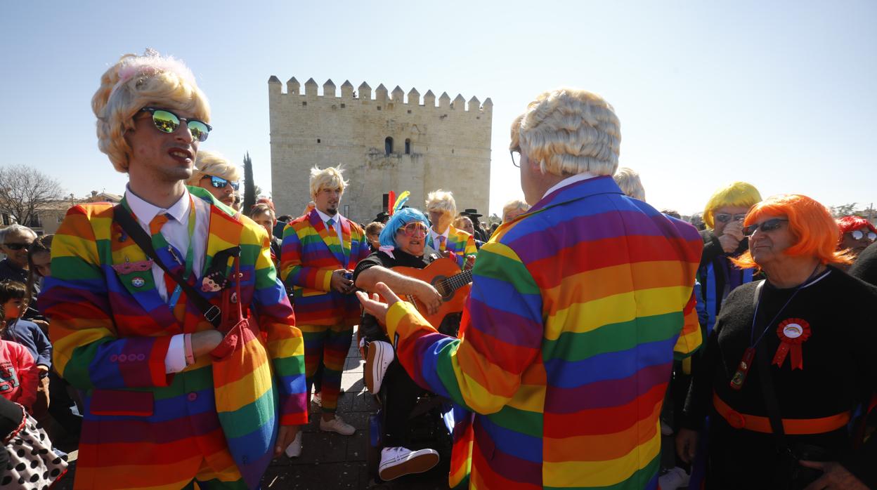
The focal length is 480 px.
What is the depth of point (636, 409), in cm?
110.4
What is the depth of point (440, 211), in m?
3.432
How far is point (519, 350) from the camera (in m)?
1.018
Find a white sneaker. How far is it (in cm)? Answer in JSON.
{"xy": [405, 462], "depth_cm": 182.2}
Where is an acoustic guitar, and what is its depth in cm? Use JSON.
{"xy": [442, 284], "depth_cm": 233.2}
